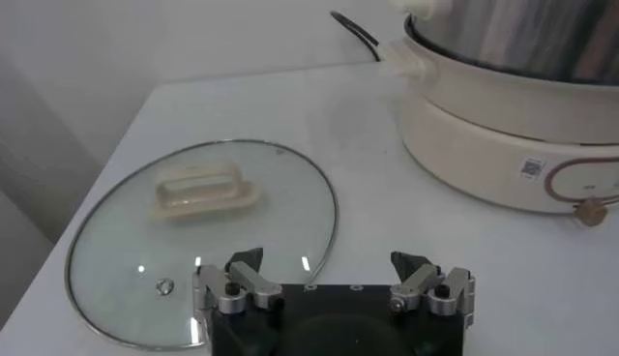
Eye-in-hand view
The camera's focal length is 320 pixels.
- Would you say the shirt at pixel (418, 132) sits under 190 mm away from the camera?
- I can't tell, because I don't see any shirt.
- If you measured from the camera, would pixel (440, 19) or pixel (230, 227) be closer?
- Pixel (440, 19) is in front.
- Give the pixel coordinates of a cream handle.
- (204, 192)
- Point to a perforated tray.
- No perforated tray in view, so I can't say.
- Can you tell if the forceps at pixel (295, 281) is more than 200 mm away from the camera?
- No forceps in view, so I can't say.
